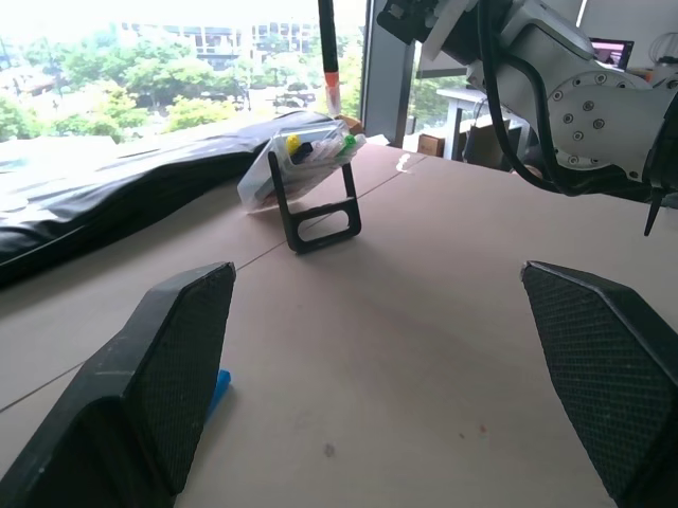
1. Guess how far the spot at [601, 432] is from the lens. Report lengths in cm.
7.0 cm
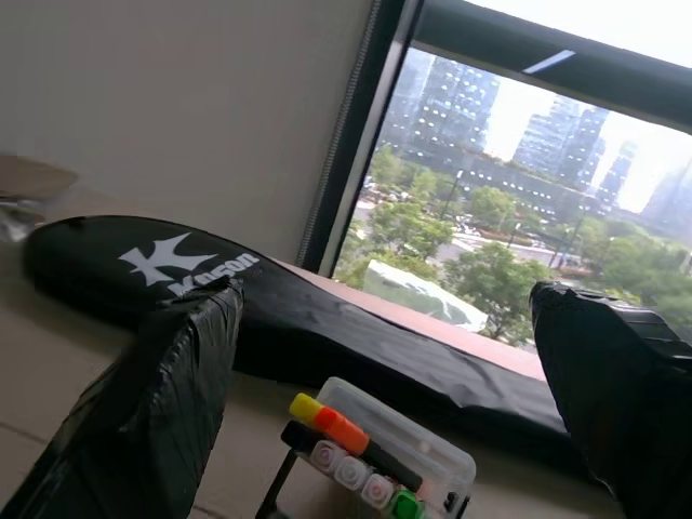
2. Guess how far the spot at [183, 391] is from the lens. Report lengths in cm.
6.6 cm
